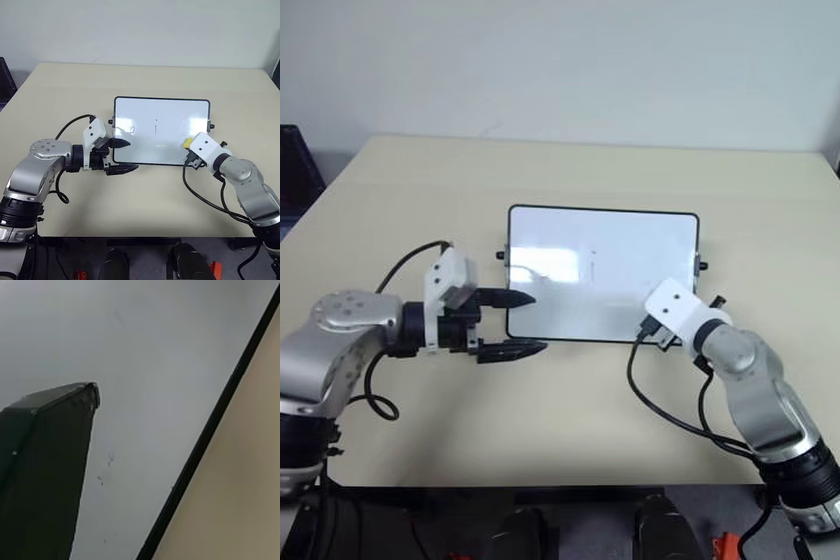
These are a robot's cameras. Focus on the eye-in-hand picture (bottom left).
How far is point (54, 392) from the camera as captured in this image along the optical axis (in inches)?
3.84

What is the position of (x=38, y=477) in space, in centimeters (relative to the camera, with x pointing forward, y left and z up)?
(7.6, 1.3, -0.8)

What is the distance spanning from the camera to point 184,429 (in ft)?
0.657

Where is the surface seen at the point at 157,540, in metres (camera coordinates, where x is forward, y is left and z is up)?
(0.191, -0.007, -0.041)

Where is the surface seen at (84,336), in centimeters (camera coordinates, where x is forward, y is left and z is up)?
(18.5, 1.9, 2.9)

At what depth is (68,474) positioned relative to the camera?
89mm

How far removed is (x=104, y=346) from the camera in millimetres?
188

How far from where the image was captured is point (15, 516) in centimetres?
7.0

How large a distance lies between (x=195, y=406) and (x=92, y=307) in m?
0.053

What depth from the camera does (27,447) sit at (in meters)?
0.073

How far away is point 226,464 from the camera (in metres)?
0.192

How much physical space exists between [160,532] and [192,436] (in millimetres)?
36

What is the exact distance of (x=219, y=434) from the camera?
198 millimetres

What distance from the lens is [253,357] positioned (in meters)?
0.209
